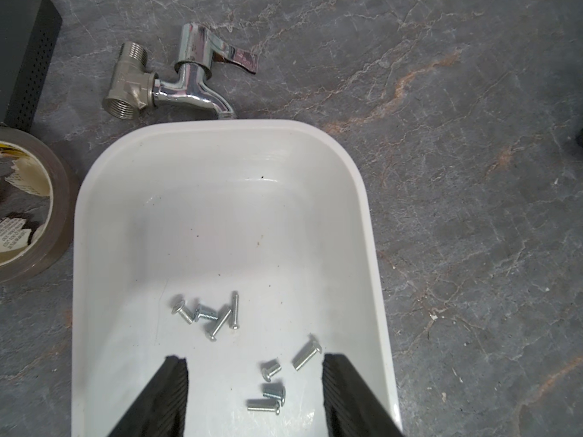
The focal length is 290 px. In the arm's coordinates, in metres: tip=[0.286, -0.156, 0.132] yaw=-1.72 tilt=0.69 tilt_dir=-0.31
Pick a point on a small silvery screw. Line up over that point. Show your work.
Small silvery screw: at (228, 310)
Going straight down, the gripper lands at: (230, 321)
Offset right in the picture ≈ -0.002 m
Offset up in the picture ≈ 0.007 m
Picture right, in the arm's axes = (cos(yaw), sin(yaw)) = (cos(-1.72), sin(-1.72)) = (-0.149, -0.989)
Picture up, in the arm's axes = (-sin(yaw), cos(yaw)) = (0.989, -0.149)
Move = offset right × picture right + offset up × picture up = -0.002 × (-0.149, -0.989) + 0.007 × (0.989, -0.149) = (0.007, 0.001) m
Goal = tip + move = (0.286, -0.156) + (0.007, 0.001) = (0.293, -0.155) m
Length of the move = √(0.007² + 0.001²) = 0.007 m
Lined up before the move (within 0.02 m)? 0.007 < 0.02, so yes
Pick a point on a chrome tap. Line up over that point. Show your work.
Chrome tap: at (139, 89)
Going straight down, the gripper lands at: (230, 321)
Offset right in the picture ≈ -0.069 m
Offset up in the picture ≈ 0.155 m
Picture right, in the arm's axes = (cos(yaw), sin(yaw)) = (cos(-1.72), sin(-1.72)) = (-0.149, -0.989)
Picture up, in the arm's axes = (-sin(yaw), cos(yaw)) = (0.989, -0.149)
Move = offset right × picture right + offset up × picture up = -0.069 × (-0.149, -0.989) + 0.155 × (0.989, -0.149) = (0.164, 0.045) m
Goal = tip + move = (0.286, -0.156) + (0.164, 0.045) = (0.450, -0.111) m
Length of the move = √(0.164² + 0.045²) = 0.170 m
Lined up before the move (within 0.02 m)? 0.170 ≥ 0.02, so no
